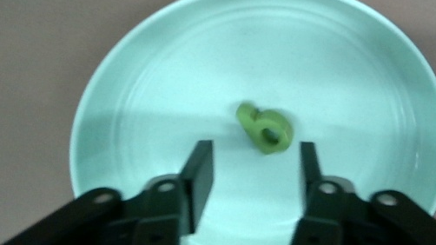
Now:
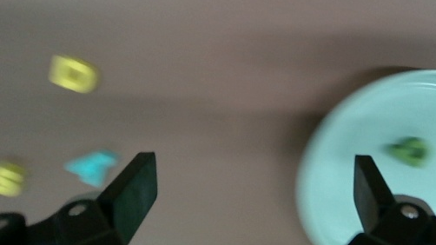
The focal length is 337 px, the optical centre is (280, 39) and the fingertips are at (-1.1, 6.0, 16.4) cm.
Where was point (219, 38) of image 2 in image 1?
out of view
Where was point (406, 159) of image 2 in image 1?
[261, 144]
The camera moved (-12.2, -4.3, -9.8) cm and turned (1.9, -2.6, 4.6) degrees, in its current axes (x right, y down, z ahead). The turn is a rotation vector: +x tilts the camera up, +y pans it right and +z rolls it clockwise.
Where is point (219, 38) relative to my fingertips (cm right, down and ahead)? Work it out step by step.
Match in image 1: out of view, so can't triangulate
Depth: about 27.2 cm
Right of the camera = (x - centre x) * depth / focal length = (219 - 280) * 27.2 / 337 = -4.9 cm
Down from the camera = (y - centre y) * depth / focal length = (38 - 39) * 27.2 / 337 = -0.1 cm
Offset = (right, down, depth) - fingertips = (-4.9, -0.1, 27.2) - (-1.1, 6.0, 16.4) = (-3.8, -6.1, 10.8) cm
Between the fingers? no
